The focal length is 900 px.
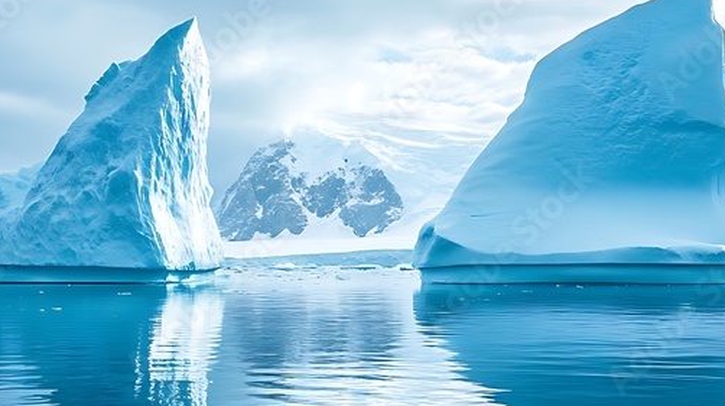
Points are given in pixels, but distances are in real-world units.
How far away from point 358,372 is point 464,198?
24.5 m

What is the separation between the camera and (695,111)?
32.7 m

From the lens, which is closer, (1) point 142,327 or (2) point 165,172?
(1) point 142,327

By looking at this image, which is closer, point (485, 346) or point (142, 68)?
point (485, 346)

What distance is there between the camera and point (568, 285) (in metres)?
36.4

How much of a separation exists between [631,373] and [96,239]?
2816 centimetres

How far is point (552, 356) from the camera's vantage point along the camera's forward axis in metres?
12.0

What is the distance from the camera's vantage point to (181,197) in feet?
126

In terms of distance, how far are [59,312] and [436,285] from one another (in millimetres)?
18237

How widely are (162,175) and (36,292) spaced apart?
680 centimetres

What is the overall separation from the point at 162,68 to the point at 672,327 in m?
24.7

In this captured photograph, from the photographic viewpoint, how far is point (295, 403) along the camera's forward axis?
27.1ft

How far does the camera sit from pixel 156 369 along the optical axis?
10766 millimetres

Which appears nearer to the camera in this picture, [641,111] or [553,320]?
[553,320]

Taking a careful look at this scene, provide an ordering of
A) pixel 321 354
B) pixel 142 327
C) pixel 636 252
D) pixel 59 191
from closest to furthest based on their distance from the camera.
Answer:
pixel 321 354 → pixel 142 327 → pixel 636 252 → pixel 59 191

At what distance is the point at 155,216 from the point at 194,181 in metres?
4.93

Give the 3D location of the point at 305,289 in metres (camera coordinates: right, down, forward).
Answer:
(-2.42, 3.67, 37.76)

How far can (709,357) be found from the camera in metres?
11.8

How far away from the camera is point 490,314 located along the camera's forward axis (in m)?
20.1

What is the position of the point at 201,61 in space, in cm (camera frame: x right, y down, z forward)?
(-735, -645, 4084)

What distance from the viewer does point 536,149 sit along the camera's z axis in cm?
3425

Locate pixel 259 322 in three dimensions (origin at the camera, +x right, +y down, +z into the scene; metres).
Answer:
(-2.16, 2.51, 18.65)

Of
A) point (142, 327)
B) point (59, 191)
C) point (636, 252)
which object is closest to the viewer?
point (142, 327)
